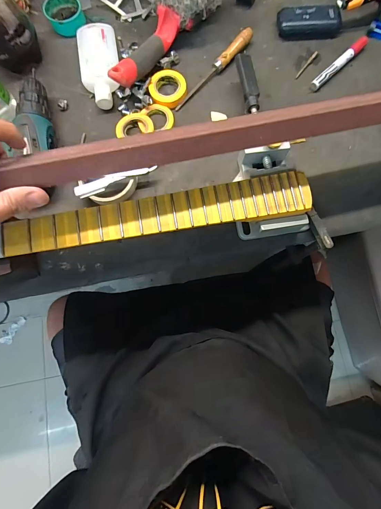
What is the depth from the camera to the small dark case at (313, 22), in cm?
46.8
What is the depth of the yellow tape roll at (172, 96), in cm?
43.5
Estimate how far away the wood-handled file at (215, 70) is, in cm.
44.8
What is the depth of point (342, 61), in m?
0.450
